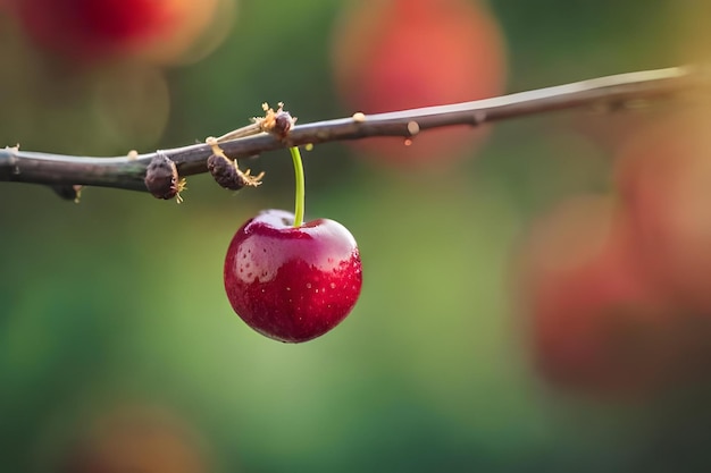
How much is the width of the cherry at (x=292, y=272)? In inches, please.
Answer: 1.0
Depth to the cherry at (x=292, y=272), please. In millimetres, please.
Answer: 217
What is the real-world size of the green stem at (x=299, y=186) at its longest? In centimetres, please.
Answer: 1.5
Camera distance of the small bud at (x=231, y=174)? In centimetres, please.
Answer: 18.4
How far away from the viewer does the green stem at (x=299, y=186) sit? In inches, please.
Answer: 8.9
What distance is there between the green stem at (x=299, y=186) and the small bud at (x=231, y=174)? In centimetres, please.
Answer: 4.3
